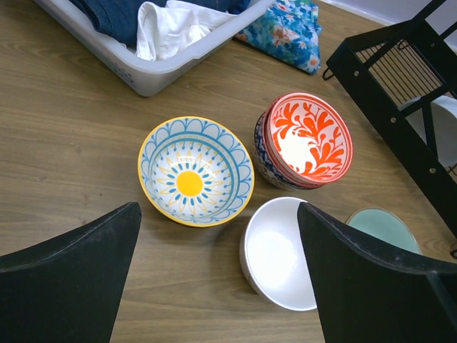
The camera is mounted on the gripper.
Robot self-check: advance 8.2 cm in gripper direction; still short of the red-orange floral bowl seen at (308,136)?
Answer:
yes
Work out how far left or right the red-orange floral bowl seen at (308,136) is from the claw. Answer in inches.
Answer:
right: 4.4 in
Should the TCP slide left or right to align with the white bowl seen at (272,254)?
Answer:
right
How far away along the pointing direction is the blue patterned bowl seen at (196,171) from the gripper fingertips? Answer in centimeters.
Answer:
13.5 cm
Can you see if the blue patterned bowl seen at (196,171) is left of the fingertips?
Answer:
yes
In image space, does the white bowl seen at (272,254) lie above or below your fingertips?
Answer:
below
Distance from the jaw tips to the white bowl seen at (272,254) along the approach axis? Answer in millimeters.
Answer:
60 mm
